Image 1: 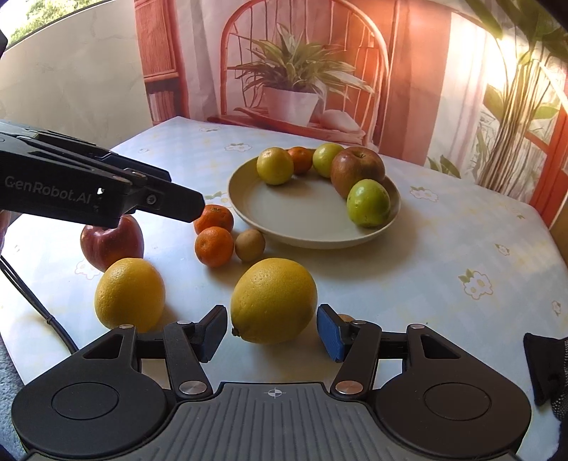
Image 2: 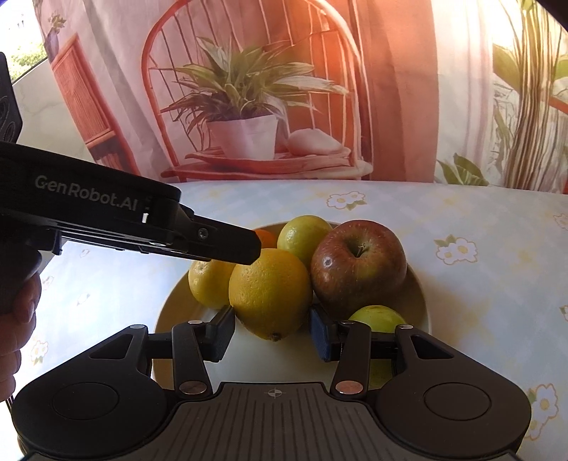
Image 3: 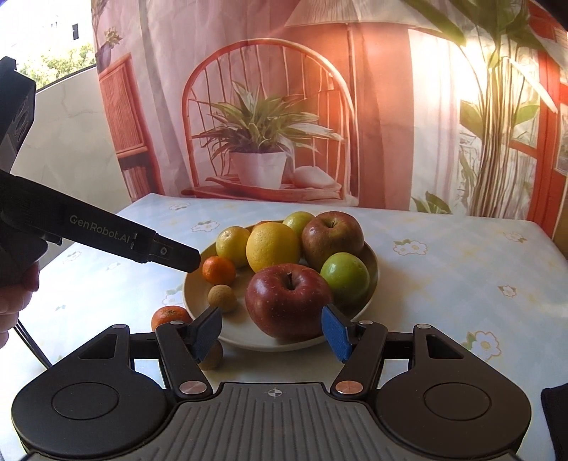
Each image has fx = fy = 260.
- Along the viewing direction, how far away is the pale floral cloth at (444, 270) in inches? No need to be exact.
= 10
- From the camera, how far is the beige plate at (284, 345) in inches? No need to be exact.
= 7
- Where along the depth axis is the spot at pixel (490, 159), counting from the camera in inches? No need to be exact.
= 14
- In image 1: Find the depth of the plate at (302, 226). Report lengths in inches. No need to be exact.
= 11
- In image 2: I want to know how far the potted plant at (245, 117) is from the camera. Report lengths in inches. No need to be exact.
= 16
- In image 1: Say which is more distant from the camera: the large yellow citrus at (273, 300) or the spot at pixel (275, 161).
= spot at pixel (275, 161)
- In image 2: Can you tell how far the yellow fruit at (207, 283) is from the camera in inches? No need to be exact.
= 7
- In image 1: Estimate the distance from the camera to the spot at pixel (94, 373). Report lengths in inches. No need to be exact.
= 2
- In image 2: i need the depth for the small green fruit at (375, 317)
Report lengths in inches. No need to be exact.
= 5
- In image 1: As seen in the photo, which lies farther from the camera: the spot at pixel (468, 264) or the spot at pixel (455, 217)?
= spot at pixel (455, 217)
